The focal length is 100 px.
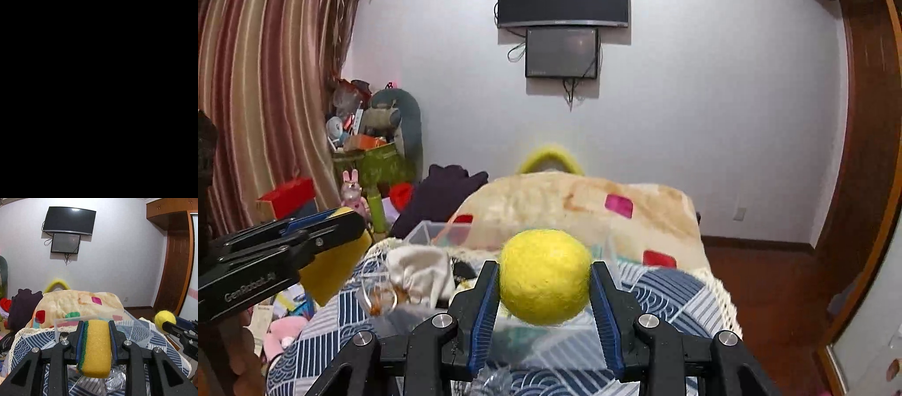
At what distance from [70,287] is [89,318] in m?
1.303

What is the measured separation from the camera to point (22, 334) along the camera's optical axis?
0.266m

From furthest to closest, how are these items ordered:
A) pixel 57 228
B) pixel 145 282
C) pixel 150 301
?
pixel 150 301 → pixel 145 282 → pixel 57 228

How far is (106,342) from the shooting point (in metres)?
0.088

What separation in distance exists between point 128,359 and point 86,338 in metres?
0.045

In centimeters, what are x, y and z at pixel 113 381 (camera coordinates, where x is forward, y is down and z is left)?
(15.6, 17.9, -3.1)

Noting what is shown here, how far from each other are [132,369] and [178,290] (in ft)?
7.104

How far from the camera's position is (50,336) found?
293 millimetres

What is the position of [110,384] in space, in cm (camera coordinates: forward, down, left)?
(15.0, 18.3, -2.6)

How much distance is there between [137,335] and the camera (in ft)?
1.076

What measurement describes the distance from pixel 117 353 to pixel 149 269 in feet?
7.177

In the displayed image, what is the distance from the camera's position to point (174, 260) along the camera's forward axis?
1579 mm

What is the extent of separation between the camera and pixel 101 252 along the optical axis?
1462 mm

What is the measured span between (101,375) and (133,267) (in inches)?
74.49

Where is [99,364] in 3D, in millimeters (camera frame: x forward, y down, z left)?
(70, 56, 0)

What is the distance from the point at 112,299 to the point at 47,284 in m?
1.051

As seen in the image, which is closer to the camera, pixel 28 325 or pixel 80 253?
pixel 28 325

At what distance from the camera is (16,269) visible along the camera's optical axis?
1105mm

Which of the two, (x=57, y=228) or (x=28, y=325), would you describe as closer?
(x=28, y=325)

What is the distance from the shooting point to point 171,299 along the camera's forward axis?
1704 millimetres

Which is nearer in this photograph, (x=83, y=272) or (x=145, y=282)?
(x=83, y=272)

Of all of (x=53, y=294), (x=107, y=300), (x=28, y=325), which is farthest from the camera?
(x=107, y=300)

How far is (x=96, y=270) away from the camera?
1.552 m
